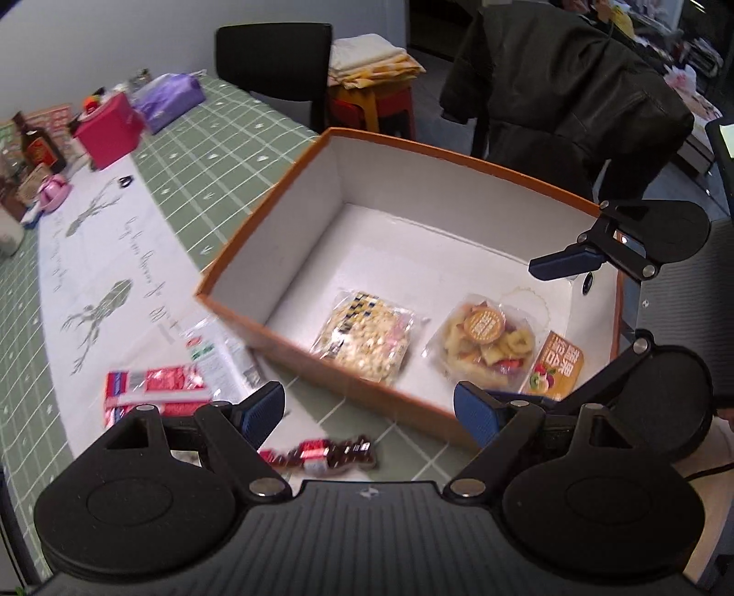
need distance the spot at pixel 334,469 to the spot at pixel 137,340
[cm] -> 28 cm
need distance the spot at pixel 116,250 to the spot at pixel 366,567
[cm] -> 55 cm
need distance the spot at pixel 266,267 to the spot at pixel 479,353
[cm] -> 20 cm
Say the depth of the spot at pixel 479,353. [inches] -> 10 in
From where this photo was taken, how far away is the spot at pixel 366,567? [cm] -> 4 cm
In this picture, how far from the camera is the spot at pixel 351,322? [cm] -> 30 cm
